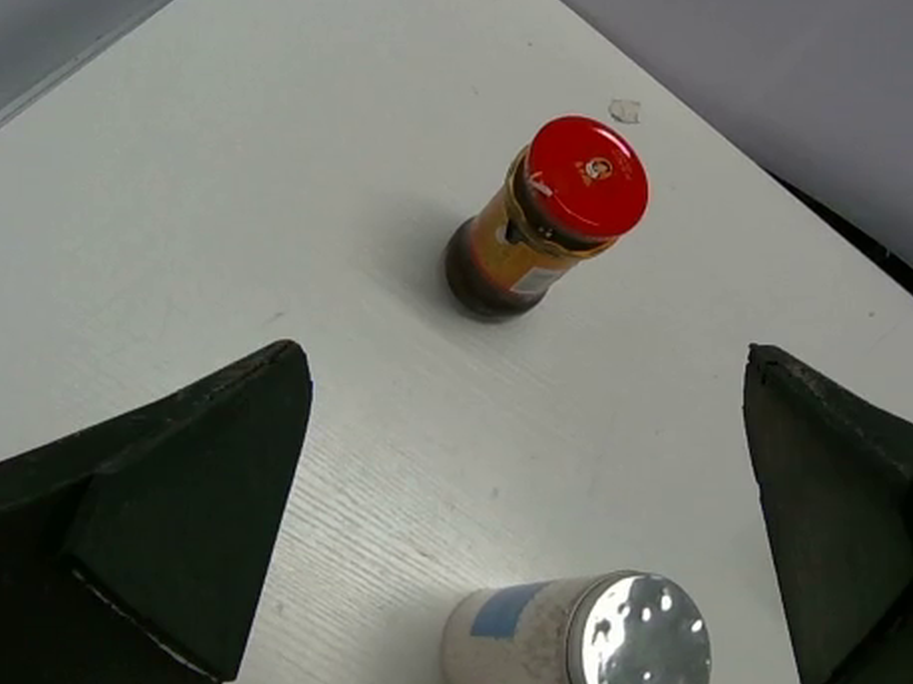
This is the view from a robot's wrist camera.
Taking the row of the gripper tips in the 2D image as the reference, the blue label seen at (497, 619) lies below it.
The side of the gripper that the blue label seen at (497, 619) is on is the left.
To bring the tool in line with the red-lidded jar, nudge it right.
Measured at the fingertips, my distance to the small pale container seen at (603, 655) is 17.7 cm.
